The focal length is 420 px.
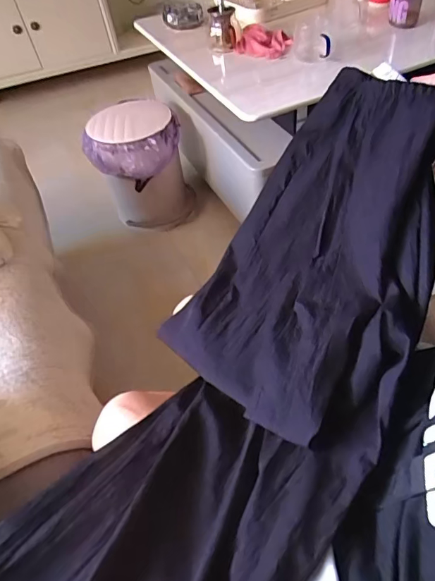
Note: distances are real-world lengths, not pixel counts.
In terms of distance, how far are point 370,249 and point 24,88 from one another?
2.199m

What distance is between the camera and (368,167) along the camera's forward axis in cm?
51.4

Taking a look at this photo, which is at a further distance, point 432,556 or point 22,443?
point 22,443

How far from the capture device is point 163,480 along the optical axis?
426 mm

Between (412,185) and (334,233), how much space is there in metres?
0.112

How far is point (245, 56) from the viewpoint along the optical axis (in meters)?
1.098

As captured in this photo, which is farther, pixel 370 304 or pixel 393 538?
pixel 370 304

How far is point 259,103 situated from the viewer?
928 mm

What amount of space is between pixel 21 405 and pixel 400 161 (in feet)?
1.866

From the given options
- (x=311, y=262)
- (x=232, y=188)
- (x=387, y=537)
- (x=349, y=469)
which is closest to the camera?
(x=387, y=537)

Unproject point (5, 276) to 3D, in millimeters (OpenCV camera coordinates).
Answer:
(-341, -30, 737)

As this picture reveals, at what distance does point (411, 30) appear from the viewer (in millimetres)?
1146

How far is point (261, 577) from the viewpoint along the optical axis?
0.369 meters

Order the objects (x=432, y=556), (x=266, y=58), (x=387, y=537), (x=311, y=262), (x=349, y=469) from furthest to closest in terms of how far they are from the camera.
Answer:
(x=266, y=58), (x=311, y=262), (x=349, y=469), (x=387, y=537), (x=432, y=556)

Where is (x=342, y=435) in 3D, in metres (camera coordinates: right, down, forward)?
(0.128, 0.142, 0.427)

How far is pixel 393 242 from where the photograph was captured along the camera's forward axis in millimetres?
491

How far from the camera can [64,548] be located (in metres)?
0.405

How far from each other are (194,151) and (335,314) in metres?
1.103

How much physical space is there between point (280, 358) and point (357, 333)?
0.296 ft

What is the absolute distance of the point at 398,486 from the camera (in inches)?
15.12

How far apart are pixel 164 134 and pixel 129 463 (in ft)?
3.040

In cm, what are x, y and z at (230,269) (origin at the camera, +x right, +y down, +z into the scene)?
(2.1, -3.2, 58.3)

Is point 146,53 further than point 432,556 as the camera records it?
Yes
